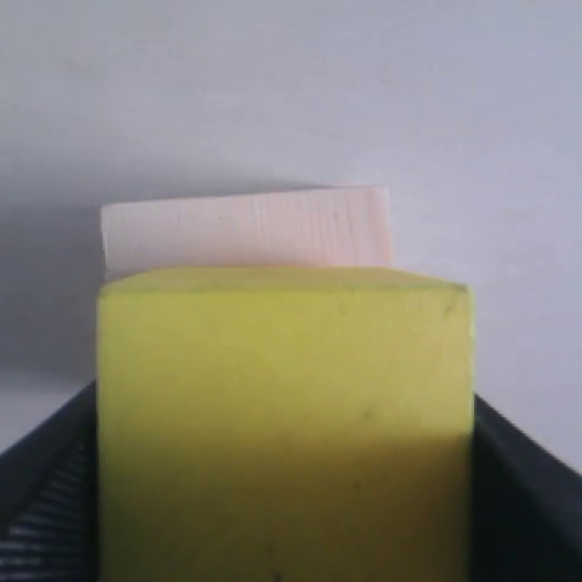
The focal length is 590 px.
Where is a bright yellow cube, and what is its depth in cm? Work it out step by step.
Pixel: (285, 409)
Edge pixels: (100, 424), (472, 424)
Size in pixels = 472 - 100 = 372 px
True size ≈ 5.9 cm
Depth = focal length * true size / size in pixels = 590 * 5.9 / 372 = 9.4 cm
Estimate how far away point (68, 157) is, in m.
0.23
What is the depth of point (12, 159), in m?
0.23
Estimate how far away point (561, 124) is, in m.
0.24
